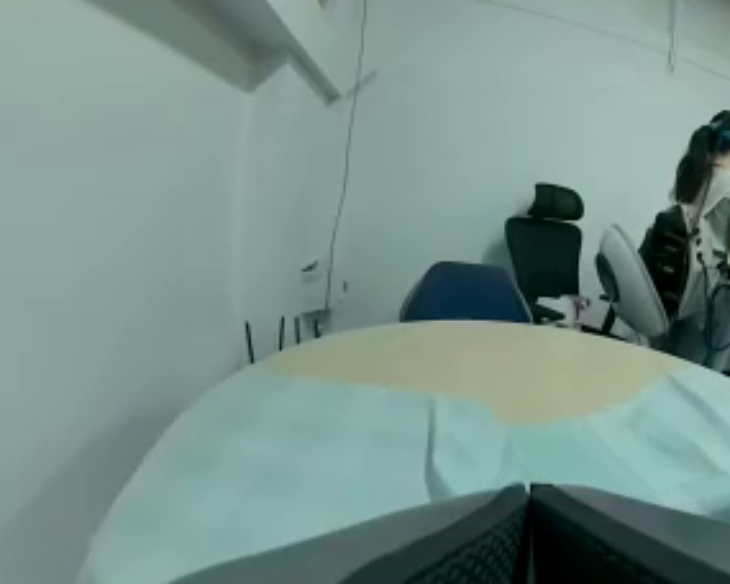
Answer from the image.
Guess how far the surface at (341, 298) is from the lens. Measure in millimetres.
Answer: ~1859 mm.
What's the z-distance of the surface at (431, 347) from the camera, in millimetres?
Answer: ~724 mm.
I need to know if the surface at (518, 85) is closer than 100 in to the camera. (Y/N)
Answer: Y.
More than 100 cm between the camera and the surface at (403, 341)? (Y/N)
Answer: N.
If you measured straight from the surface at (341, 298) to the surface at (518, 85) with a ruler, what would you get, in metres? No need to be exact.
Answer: ~1.35 m.
